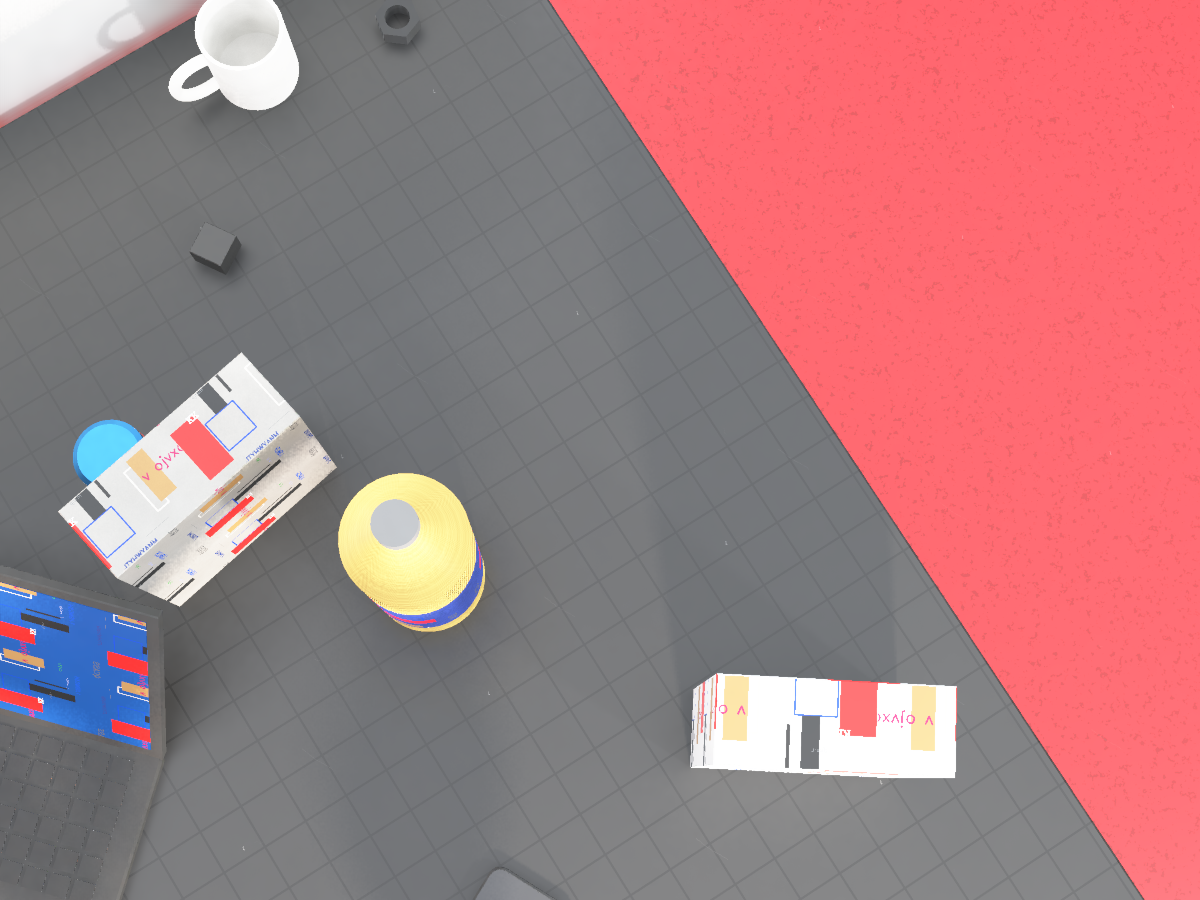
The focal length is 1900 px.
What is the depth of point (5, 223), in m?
1.53
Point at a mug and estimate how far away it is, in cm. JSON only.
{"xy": [239, 46], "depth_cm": 155.3}
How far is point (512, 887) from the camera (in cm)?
143.9
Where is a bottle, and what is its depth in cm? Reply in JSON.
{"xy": [412, 551], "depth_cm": 120.5}
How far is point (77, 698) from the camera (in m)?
1.41
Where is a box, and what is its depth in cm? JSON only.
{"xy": [200, 485], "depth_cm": 128.0}
